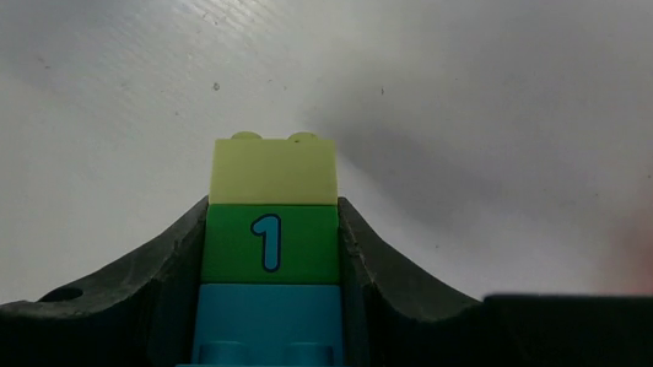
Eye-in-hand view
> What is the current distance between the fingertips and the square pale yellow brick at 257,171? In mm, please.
25 mm
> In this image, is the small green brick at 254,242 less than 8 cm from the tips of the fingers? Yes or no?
Yes
